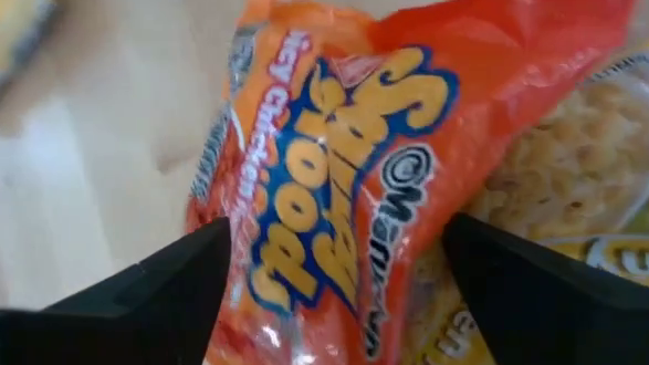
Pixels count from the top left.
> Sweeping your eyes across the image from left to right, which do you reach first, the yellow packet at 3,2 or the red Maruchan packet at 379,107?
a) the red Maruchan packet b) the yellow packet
b
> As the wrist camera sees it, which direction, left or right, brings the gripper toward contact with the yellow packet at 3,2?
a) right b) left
b
